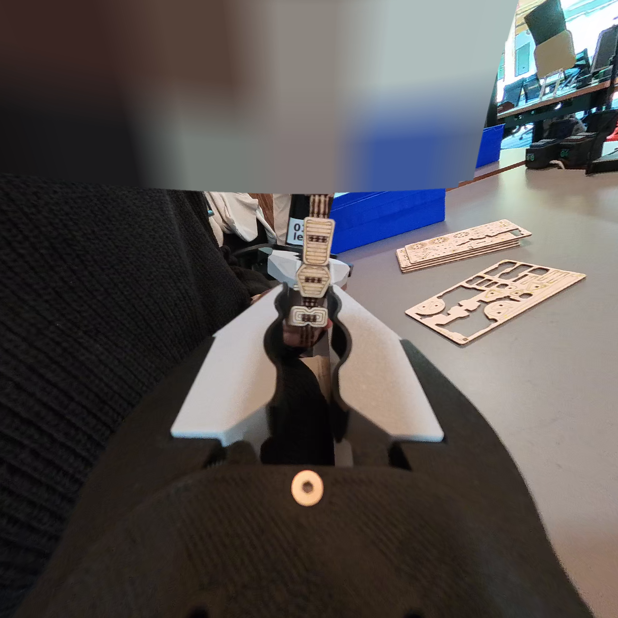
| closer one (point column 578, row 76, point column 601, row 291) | Point column 601, row 291. |
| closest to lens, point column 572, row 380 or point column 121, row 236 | Point column 121, row 236. |
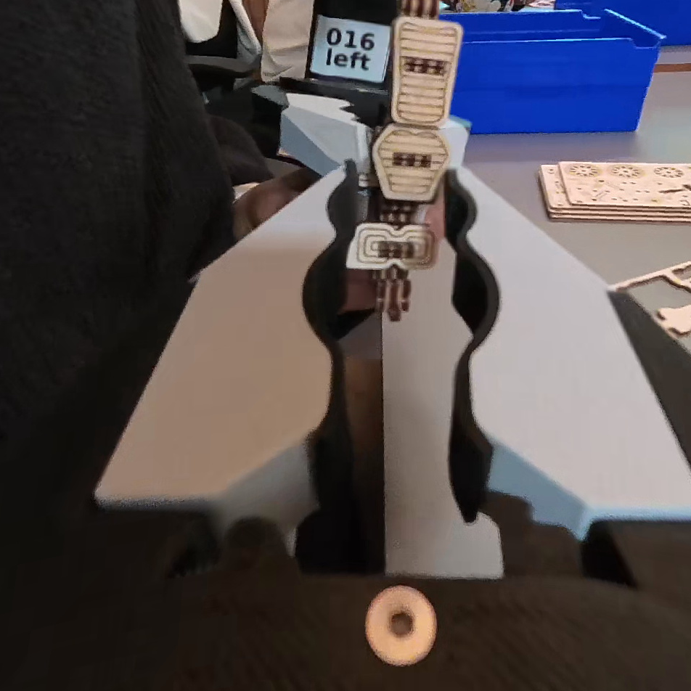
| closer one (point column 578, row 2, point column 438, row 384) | Point column 438, row 384. |
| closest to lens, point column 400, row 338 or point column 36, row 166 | Point column 36, row 166. |
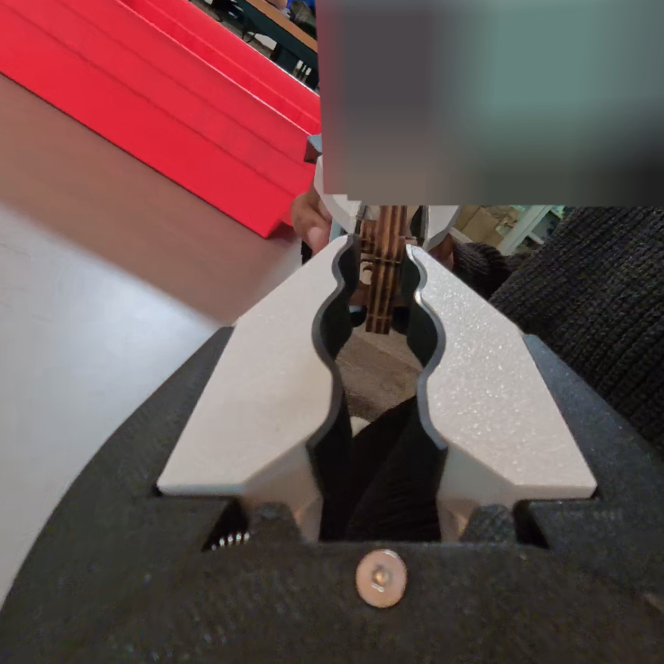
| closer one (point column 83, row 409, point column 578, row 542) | Point column 578, row 542. |
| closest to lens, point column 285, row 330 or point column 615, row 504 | Point column 615, row 504. |
